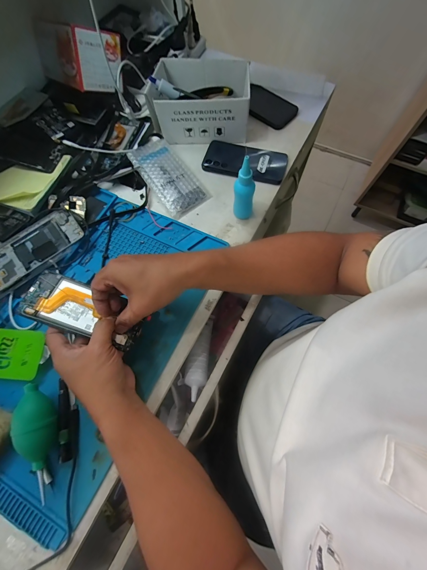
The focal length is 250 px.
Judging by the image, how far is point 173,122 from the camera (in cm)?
49.6

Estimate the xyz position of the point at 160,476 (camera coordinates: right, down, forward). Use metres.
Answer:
(-0.061, 0.218, 0.287)

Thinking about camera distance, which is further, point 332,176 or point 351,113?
point 332,176

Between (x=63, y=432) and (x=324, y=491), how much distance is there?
1.069 feet

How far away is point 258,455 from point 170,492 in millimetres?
111

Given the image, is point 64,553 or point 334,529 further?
point 64,553

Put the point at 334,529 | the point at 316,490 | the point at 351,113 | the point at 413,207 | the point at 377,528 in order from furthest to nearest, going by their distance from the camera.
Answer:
1. the point at 351,113
2. the point at 413,207
3. the point at 316,490
4. the point at 334,529
5. the point at 377,528

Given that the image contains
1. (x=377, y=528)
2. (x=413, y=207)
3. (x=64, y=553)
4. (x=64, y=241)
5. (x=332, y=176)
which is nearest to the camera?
(x=377, y=528)

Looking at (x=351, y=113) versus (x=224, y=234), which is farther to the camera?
(x=351, y=113)

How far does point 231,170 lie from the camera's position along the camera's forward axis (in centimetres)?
50.1

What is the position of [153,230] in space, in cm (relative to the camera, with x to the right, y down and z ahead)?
(-11.1, -9.9, 46.1)

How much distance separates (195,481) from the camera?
0.306m

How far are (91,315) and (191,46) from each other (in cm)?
70.9

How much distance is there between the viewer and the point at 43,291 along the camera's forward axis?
354 mm

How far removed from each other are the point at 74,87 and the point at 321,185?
1.264 meters

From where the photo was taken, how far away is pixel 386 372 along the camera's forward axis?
0.686 feet

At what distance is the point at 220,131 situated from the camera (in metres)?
0.513

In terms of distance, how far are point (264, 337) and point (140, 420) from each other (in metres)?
0.334

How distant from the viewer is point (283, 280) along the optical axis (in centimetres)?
34.3

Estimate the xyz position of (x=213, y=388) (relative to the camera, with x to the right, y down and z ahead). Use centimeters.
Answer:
(0.0, 16.0, 39.0)

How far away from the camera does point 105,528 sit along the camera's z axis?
392 millimetres

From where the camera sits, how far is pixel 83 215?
18.27 inches

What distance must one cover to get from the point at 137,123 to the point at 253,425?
24.59 inches
